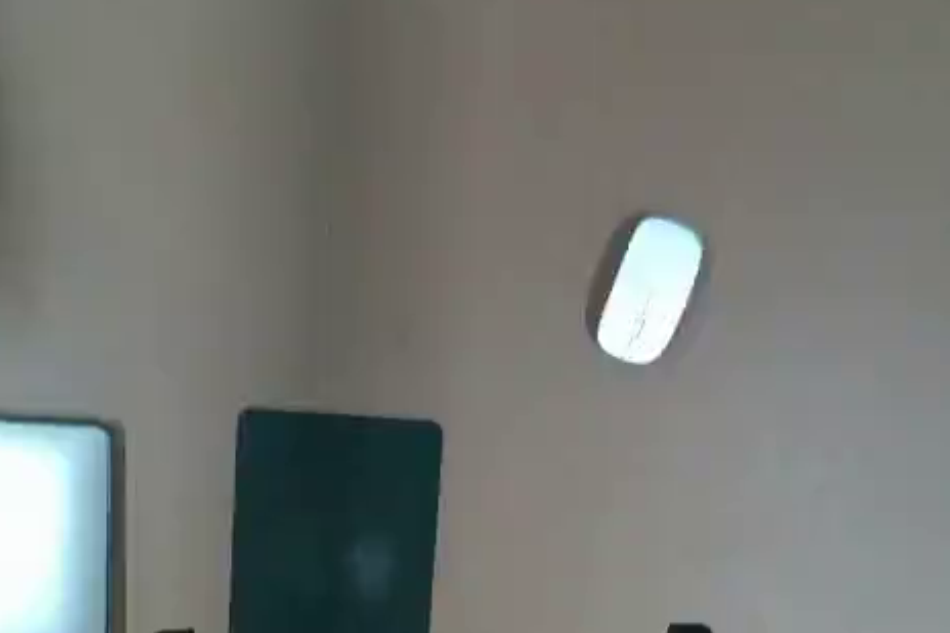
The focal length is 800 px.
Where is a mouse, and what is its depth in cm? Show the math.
Location: (650, 287)
Endpoints: (622, 359), (677, 222)
Apparent span = √((677 - 622)² + (359 - 222)²) = 148 px
True span ≈ 11.4 cm
Distance from the camera = focal length · true span / apparent span = 800 · 11.4 / 148 = 61.6 cm
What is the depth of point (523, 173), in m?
0.62
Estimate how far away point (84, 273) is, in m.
0.62
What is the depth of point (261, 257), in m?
0.62
